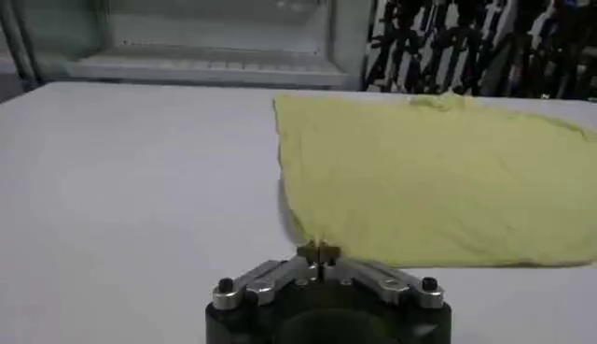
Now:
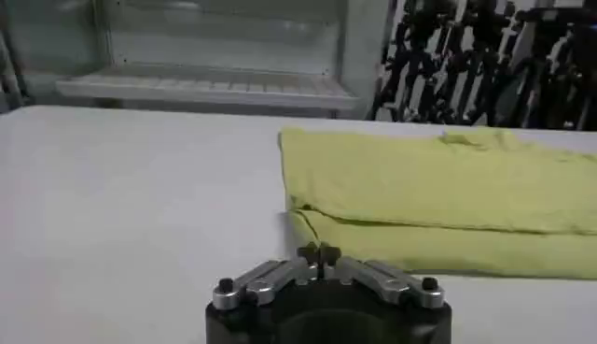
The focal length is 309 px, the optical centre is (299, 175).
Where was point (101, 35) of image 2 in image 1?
[101, 19]
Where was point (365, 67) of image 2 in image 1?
[353, 46]
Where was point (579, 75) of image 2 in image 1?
[560, 49]
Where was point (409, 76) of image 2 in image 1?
[396, 53]
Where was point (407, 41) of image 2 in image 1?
[394, 19]
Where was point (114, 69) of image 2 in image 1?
[115, 50]
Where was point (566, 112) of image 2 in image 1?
[548, 86]
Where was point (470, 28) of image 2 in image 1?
[454, 5]
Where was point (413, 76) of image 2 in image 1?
[400, 52]
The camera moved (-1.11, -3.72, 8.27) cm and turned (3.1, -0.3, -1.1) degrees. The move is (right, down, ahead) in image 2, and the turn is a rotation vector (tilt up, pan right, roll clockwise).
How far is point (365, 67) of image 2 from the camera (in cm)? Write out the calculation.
Match in image 1: (353, 46)
Lens distortion: small
Without the rotation = (353, 46) rotated by (-3.1, 0.3, 1.1) degrees = (356, 66)
Shift in x = 356 - 365 = -9 px, too small to triangulate
Depth by eye ≈ 95.6 cm
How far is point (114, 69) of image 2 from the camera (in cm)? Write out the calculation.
Match in image 1: (115, 50)
Lens distortion: small
Without the rotation = (115, 50) rotated by (-3.1, 0.3, 1.1) degrees = (123, 66)
Shift in x = 123 - 114 = 9 px, too small to triangulate
Depth by eye ≈ 108.7 cm
